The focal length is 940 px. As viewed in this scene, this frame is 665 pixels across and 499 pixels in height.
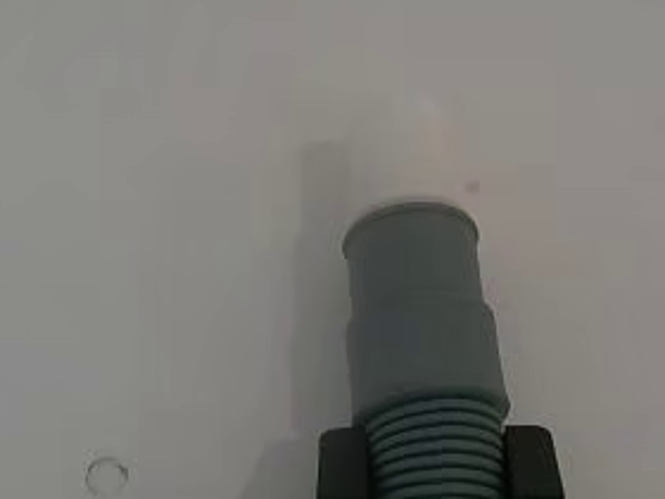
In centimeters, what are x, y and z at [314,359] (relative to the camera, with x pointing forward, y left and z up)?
(20.4, 0.4, -2.4)

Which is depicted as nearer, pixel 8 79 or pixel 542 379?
pixel 542 379

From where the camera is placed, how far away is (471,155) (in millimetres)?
213

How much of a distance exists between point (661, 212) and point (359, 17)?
93 millimetres

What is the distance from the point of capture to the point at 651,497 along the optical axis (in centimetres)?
16.6

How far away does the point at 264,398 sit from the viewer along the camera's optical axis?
0.655 feet

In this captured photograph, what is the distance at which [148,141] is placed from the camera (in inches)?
9.30

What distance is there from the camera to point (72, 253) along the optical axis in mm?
222

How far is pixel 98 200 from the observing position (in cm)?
22.9

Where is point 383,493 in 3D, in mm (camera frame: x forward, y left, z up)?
(154, -9, -41)

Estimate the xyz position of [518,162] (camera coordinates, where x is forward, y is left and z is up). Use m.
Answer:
(0.211, -0.042, 0.019)

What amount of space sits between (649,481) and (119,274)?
12.4cm

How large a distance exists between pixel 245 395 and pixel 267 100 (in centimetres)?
7.8

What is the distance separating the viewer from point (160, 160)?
9.18 inches

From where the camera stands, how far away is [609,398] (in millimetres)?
178

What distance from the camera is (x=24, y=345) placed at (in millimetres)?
211

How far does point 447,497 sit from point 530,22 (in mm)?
132

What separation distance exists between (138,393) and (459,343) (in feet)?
0.250

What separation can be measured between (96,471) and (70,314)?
38mm
